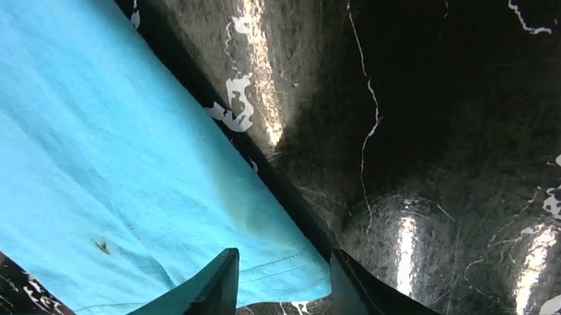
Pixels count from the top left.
Sideways distance, fingertips to the cloth at pixel (121, 190) in millimetres? Positive means right. -76
How far to go forward till I'm level with the cloth at pixel (121, 190) in millimetres? 34
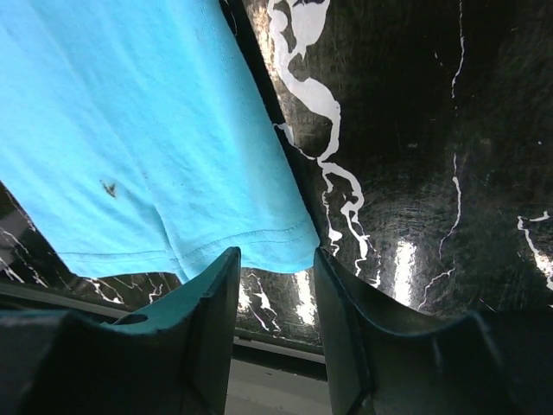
Sideways distance, fingertips to the plain turquoise cloth t-shirt at pixel (143, 160) in millimetres? Positive means right. -71
How far to go forward till I'm level with the plain turquoise cloth t-shirt at pixel (143, 160) in millimetres? 56
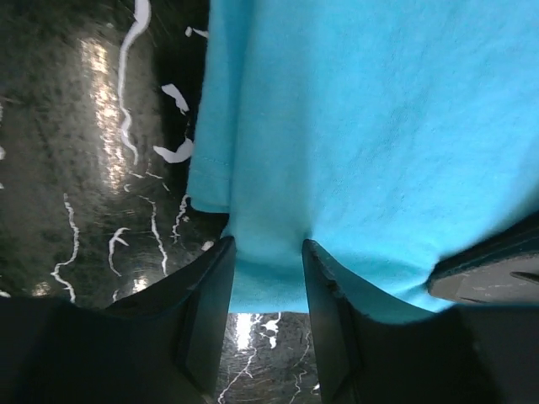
Sideways distance, fingertips to the turquoise cloth at pixel (367, 128) in millimetres? Positive means right. 39
How far to go forward till I'm level with the turquoise cloth at pixel (367, 128) in millimetres? 24
